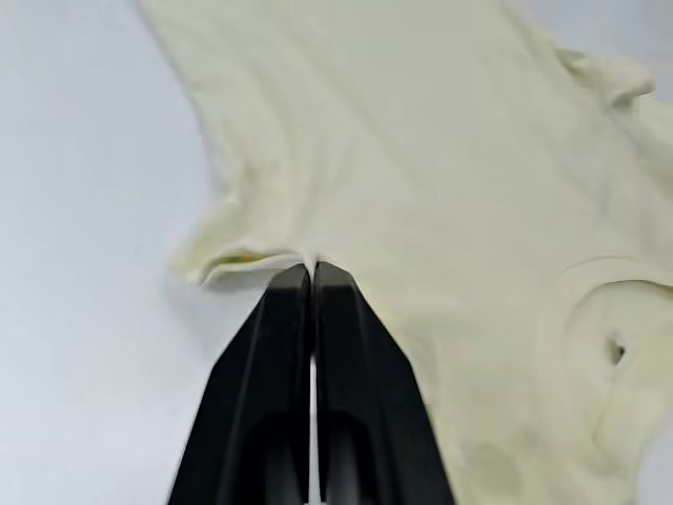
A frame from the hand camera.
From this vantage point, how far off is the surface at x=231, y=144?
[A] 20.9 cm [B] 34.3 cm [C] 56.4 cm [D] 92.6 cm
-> A
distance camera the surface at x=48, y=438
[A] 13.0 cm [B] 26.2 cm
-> A
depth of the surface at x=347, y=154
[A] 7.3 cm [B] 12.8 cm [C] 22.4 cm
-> C
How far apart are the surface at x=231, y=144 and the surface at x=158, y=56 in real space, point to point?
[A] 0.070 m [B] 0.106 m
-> B
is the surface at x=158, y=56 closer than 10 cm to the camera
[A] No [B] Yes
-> A
